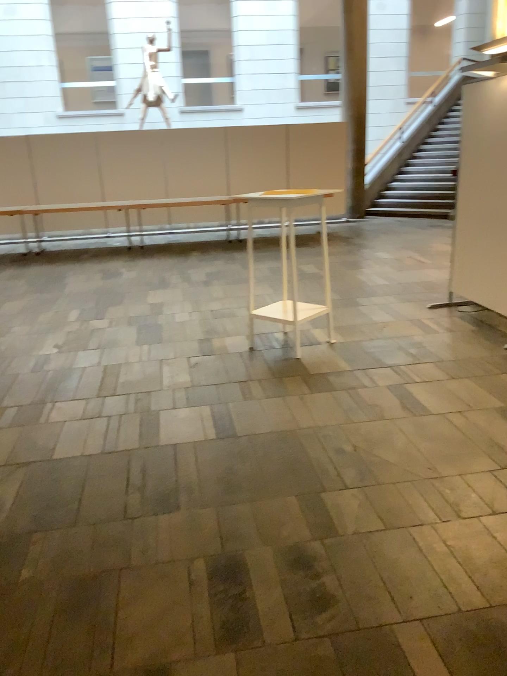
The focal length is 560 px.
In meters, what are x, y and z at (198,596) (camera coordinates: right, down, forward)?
(-0.20, 0.92, 1.98)

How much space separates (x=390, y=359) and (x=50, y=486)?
246 cm

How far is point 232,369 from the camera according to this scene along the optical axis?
4039mm

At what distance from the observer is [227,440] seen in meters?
3.03

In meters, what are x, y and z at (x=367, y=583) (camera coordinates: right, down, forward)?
(0.40, 0.88, 2.01)

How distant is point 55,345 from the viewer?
470 cm

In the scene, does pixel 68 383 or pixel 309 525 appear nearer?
pixel 309 525

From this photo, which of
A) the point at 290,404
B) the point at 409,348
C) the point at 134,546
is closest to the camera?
the point at 134,546

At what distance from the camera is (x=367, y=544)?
2201 millimetres

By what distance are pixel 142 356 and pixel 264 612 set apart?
2.76 m

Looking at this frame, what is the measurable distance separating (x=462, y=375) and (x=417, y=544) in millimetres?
1803

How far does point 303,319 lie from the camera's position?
16.3 ft

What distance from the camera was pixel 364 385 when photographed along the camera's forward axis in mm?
3654

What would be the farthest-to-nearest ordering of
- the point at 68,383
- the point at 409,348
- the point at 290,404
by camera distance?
the point at 409,348 → the point at 68,383 → the point at 290,404

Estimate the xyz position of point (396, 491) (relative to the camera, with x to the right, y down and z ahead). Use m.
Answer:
(0.63, 0.70, 2.52)

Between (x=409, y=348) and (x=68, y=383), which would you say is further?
(x=409, y=348)

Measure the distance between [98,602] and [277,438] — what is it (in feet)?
4.28

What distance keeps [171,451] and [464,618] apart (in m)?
1.61

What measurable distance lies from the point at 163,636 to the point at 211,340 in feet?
9.80

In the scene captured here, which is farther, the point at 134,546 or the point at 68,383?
the point at 68,383

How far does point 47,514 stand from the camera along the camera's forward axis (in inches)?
97.4

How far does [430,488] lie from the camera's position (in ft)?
8.30

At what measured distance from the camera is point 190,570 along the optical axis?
2113mm
